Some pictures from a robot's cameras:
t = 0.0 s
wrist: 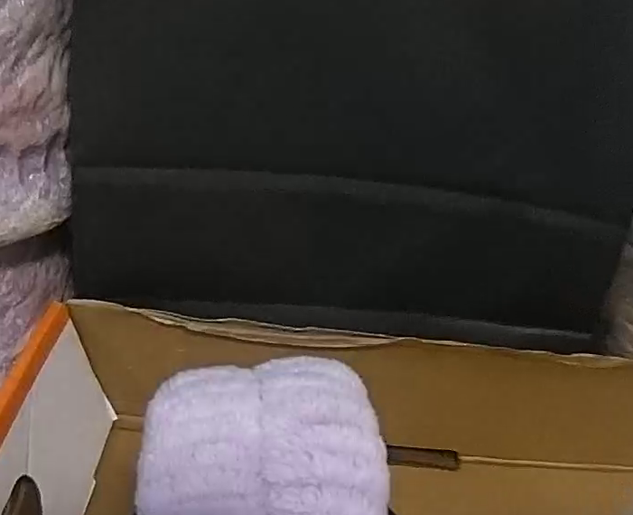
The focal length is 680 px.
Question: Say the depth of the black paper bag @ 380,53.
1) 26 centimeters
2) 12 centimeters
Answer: 1)

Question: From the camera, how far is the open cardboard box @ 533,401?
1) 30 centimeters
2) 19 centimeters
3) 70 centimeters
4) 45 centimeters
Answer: 1)

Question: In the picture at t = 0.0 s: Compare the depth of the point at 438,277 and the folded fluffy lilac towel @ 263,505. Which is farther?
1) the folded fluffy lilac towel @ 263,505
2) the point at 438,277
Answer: 2)

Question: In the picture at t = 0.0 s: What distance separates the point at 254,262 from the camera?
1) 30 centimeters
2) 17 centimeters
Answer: 1)

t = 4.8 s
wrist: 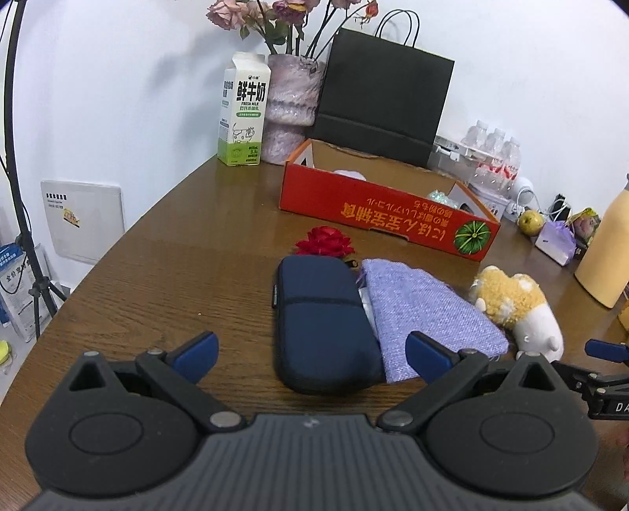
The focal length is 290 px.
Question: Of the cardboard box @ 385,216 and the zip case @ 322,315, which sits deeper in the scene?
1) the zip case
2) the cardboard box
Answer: 2)

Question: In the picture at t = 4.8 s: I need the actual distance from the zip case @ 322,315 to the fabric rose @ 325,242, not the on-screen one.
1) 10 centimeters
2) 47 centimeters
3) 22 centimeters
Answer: 1)

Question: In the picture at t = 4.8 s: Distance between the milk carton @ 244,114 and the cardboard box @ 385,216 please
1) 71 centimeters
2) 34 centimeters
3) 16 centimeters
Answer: 2)

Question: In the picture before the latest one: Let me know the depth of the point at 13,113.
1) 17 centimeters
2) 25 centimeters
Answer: 2)

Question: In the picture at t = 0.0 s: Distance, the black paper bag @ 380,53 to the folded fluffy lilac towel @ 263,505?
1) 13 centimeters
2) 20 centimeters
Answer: 2)

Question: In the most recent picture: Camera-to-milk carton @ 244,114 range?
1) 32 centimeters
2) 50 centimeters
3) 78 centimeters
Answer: 2)

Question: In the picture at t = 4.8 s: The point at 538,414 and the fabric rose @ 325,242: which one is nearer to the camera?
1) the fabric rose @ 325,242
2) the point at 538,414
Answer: 2)

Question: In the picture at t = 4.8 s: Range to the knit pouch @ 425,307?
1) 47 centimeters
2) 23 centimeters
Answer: 2)

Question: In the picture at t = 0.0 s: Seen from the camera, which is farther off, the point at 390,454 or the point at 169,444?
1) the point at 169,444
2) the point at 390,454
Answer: 2)

